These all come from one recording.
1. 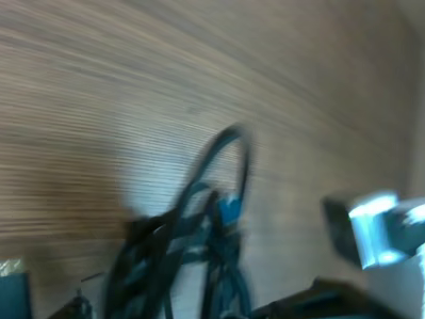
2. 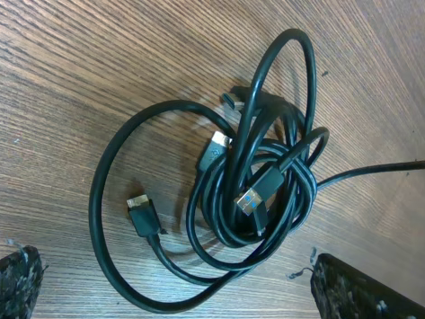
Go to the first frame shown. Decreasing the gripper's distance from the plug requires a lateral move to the left.
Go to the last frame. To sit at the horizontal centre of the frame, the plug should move right.
